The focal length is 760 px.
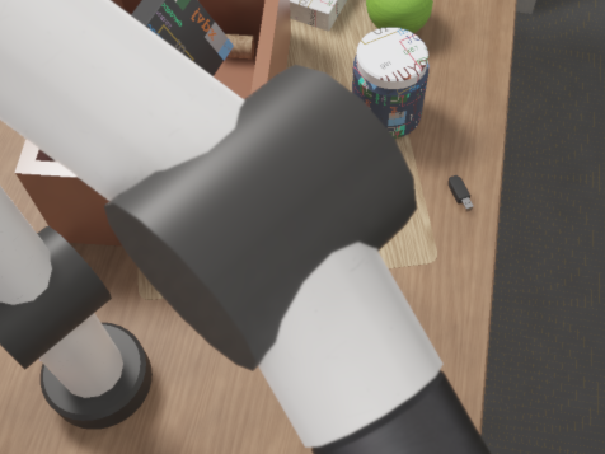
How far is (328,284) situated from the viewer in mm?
223

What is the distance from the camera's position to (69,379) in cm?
61.1

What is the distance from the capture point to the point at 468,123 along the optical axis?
2.727 ft

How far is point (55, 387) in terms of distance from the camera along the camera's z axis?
65.7 cm

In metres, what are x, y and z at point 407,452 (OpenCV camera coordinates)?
(0.031, 0.066, 0.219)

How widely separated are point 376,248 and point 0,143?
2.245 ft

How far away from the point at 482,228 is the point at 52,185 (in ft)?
1.342

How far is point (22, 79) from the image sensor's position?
23.2 centimetres

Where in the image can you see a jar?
[392, 78]

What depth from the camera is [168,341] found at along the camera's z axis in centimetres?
71.2

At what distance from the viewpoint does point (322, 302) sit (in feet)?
0.727

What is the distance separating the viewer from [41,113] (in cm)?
23.4

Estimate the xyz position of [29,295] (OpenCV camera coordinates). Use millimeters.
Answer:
(-175, 44, 504)
